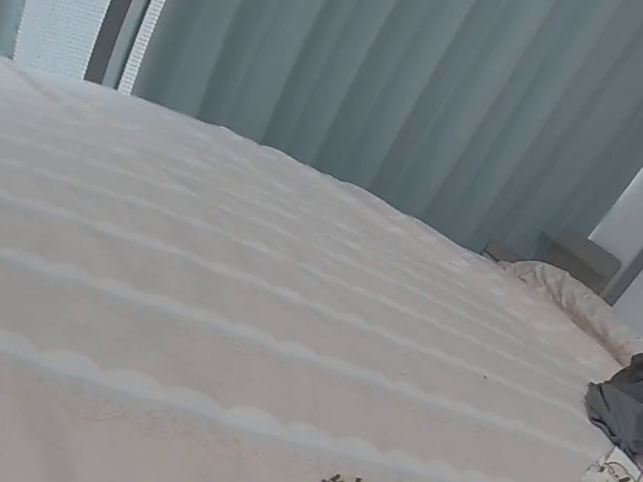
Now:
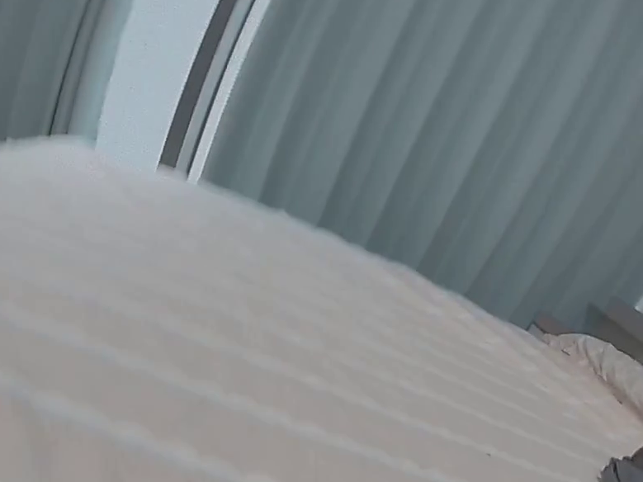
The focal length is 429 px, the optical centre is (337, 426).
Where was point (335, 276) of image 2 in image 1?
[290, 190]
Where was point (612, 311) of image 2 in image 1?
[563, 240]
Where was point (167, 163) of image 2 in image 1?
[92, 79]
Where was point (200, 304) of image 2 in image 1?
[144, 210]
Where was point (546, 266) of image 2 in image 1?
[500, 191]
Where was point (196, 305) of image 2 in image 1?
[139, 212]
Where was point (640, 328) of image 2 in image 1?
[592, 257]
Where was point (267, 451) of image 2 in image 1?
[251, 376]
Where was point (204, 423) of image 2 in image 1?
[165, 345]
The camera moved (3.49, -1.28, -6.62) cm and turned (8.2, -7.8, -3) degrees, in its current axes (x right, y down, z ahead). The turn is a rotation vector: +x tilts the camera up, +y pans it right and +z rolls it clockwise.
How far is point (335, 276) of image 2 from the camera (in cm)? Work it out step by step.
In image 1: (290, 190)
Lens distortion: too large to triangulate
Estimated depth ≈ 73.5 cm
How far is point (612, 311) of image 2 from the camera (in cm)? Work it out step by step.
In image 1: (563, 240)
Lens distortion: too large to triangulate
Estimated depth ≈ 151.4 cm
